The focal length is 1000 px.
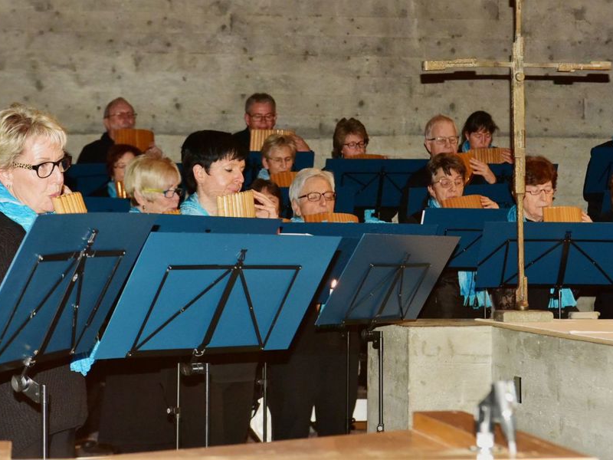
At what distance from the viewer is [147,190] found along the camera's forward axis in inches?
198

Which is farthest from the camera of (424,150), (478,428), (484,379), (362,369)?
(424,150)

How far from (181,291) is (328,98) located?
674 centimetres

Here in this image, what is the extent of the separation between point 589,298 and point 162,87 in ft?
14.4

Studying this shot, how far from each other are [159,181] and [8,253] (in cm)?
219

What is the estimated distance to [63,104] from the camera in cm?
941

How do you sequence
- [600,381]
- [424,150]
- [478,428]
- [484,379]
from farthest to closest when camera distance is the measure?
[424,150]
[484,379]
[600,381]
[478,428]

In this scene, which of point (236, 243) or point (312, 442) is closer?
point (312, 442)

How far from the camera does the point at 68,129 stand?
9.40 meters

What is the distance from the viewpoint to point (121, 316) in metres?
3.19

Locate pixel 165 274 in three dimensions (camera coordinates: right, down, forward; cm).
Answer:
(-45, 14, 317)

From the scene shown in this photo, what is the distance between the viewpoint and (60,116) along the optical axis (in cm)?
938

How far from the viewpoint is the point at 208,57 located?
9.65 meters

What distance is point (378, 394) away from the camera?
481 centimetres

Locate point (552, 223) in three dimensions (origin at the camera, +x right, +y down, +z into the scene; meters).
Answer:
(1.33, -0.04, 5.39)

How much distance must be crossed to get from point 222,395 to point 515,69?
1.93 m

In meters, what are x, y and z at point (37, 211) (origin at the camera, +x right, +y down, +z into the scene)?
(-0.82, -0.06, 3.08)

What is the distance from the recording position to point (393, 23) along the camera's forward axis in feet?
32.4

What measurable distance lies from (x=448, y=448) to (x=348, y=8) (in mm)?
8372

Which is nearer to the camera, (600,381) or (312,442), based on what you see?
(312,442)

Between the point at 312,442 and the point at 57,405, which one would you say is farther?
the point at 57,405

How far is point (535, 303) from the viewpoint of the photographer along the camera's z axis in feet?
19.4

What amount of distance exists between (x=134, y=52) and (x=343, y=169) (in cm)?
306
